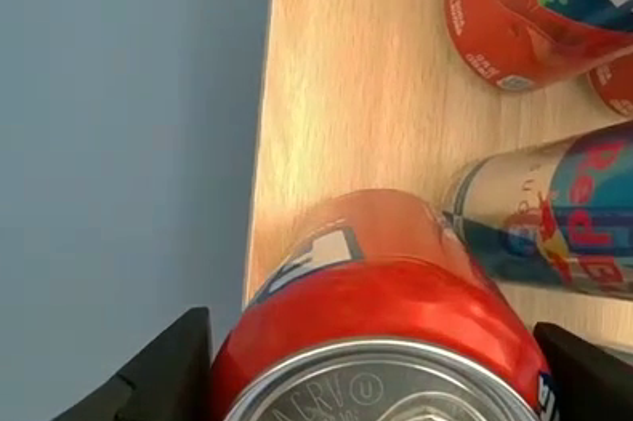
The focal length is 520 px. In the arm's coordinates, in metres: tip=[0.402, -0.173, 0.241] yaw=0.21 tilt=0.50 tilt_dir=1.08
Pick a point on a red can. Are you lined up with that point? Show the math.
Red can: at (383, 402)
Spot straight below the gripper: (232, 295)
Error right in the picture ≈ -0.021 m (measured parallel to the ground, though from here the point appears right of the landing spot)
Error up in the picture ≈ 0.000 m
Picture right, in the arm's axes = (cos(yaw), sin(yaw)) = (cos(0.21), sin(0.21)) = (0.978, 0.208)
Picture up, in the arm's axes = (-sin(yaw), cos(yaw)) = (-0.208, 0.978)
Move = error right × picture right + error up × picture up = -0.021 × (0.978, 0.208) + 0.000 × (-0.208, 0.978) = (-0.021, -0.004) m
Goal = tip + move = (0.402, -0.173) + (-0.021, -0.004) = (0.381, -0.177) m
Distance to move = √((-0.021)² + (-0.004)²) = 0.021 m
Lined up (within 0.02 m)? 0.021 ≥ 0.02, so no
